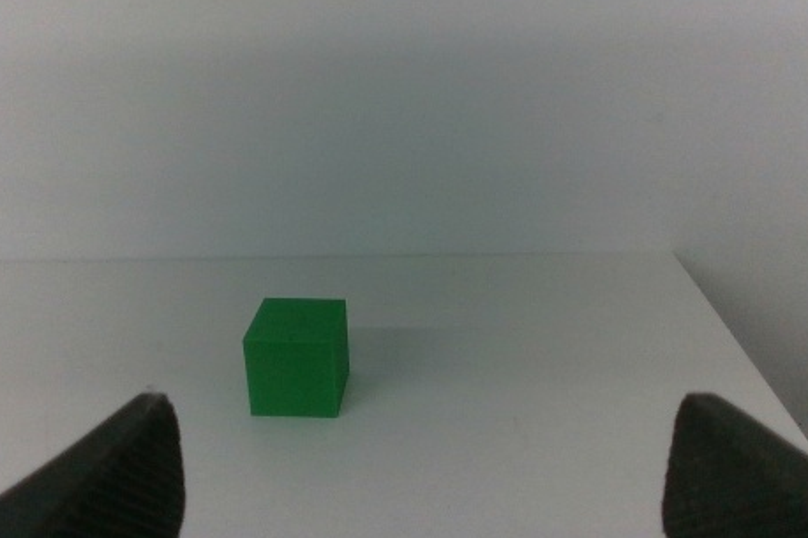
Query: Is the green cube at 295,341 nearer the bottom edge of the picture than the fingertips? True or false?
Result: False
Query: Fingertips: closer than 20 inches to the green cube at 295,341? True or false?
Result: True
